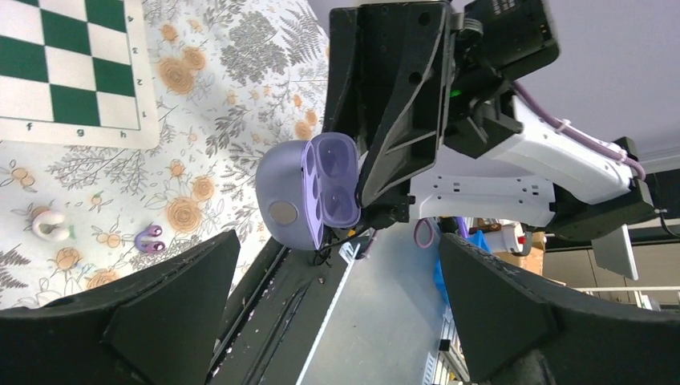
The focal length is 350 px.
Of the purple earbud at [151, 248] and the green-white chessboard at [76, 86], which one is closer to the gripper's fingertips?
the purple earbud
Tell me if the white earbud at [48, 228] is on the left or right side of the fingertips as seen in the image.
left
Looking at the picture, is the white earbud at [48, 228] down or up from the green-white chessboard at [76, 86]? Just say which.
down
